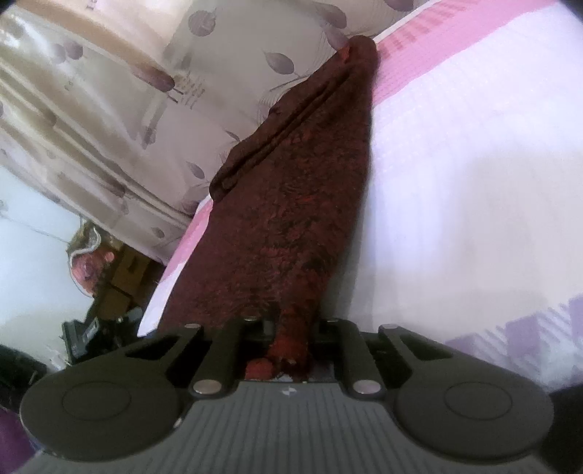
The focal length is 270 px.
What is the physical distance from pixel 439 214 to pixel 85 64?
3.530 ft

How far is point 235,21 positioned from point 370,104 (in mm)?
465

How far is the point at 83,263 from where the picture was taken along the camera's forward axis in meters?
1.116

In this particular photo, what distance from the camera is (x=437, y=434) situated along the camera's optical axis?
0.036 metres

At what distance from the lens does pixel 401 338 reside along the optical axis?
3.12 inches

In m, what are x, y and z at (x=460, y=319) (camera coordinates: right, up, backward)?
(0.070, -0.031, -0.088)

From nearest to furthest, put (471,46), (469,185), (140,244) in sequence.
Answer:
(469,185), (471,46), (140,244)

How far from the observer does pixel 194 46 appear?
0.532 meters

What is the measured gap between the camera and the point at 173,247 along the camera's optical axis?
1.313 m

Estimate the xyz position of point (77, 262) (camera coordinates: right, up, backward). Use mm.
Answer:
(-1100, -104, -1119)

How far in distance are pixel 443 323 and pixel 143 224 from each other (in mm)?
1378

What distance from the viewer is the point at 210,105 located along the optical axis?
67.6cm

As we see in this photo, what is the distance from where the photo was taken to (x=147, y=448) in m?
0.033

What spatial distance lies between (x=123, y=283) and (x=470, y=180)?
1381 millimetres

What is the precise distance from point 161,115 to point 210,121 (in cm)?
17.7

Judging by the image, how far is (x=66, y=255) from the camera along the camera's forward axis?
1.306 metres

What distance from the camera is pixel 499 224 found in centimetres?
9.2

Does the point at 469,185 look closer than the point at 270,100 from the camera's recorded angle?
Yes

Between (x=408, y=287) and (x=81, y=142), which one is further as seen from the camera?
(x=81, y=142)

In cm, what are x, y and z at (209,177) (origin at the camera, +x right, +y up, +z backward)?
(-27.2, 23.5, -92.5)

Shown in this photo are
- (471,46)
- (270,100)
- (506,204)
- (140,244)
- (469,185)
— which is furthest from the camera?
(140,244)

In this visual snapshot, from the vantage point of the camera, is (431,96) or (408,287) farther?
(431,96)

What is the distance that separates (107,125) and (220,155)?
1.493 feet
